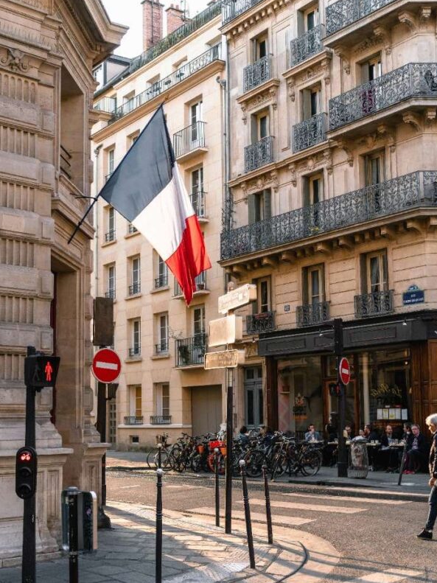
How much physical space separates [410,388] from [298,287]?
6.05 m

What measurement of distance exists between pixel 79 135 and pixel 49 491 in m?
6.01

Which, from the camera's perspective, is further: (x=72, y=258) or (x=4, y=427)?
(x=72, y=258)

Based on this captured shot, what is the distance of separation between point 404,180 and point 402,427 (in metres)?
7.23

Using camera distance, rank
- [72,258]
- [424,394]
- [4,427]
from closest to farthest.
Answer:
1. [4,427]
2. [72,258]
3. [424,394]

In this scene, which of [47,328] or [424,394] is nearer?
[47,328]

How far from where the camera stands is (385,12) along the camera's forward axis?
25153 millimetres

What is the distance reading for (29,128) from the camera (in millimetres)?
10195

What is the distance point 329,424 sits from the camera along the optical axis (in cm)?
2662

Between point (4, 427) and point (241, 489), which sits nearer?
point (4, 427)

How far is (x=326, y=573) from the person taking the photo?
8.83 m

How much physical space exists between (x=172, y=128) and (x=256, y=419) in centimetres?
1392

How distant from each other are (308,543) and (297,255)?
18363 millimetres

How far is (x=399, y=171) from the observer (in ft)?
82.1

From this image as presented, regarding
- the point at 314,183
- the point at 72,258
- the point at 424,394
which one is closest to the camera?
the point at 72,258

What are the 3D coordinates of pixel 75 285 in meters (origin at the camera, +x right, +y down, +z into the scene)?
(-2.17, -0.09, 12.56)

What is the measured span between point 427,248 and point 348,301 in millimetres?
3505

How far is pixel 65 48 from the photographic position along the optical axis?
38.6 feet

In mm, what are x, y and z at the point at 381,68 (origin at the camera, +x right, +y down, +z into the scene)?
(5102, -6973, 26387)

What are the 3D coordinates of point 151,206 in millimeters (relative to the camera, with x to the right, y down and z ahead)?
(-927, -1169, 11502)

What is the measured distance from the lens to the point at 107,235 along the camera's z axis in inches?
1616

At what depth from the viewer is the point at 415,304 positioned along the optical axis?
2385 centimetres

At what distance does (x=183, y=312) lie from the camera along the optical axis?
1370 inches
